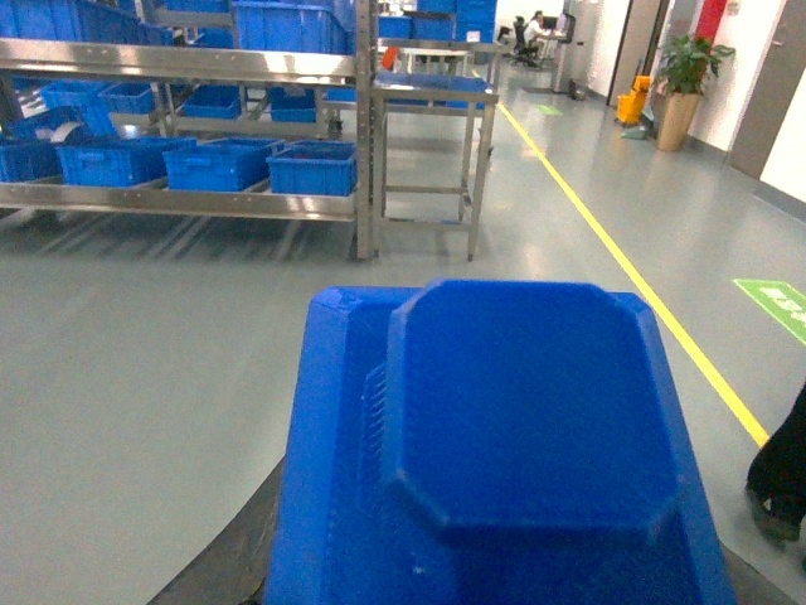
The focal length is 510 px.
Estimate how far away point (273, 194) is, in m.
2.140
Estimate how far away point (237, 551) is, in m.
0.066
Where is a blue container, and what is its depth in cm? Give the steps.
Pixel: (323, 173)
Endpoints: (268, 166), (355, 169)
Size in the image = √((355 − 268)² + (169 − 166)²) = 87 px
Real size ≈ 36.0 cm
Distance = focal length × real size / size in the image = 510 × 36.0 / 87 = 211.0 cm
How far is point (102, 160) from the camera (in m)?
2.171
